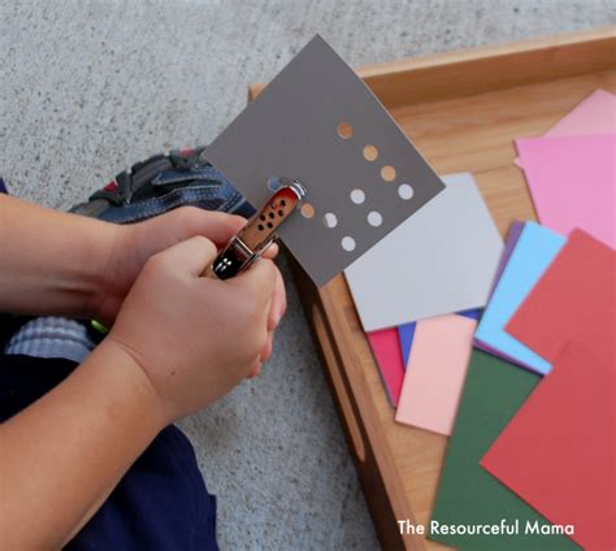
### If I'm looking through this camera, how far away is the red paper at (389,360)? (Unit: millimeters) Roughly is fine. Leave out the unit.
449

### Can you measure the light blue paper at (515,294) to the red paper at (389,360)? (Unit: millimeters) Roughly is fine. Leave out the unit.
63

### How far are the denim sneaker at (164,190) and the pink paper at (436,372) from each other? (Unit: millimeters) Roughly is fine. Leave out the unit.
150

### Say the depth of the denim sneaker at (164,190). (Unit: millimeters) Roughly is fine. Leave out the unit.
484

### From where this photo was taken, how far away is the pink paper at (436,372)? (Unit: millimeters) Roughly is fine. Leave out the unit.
447

